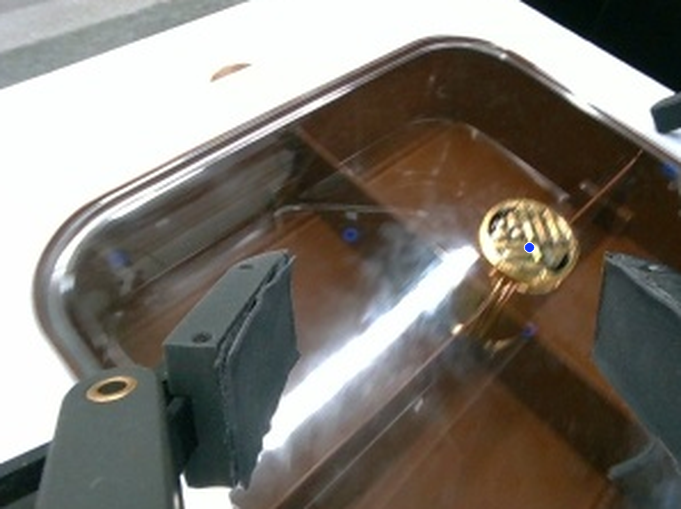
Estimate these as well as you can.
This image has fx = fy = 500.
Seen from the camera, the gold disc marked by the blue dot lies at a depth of 0.161 meters.
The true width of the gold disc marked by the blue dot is 0.034 meters.
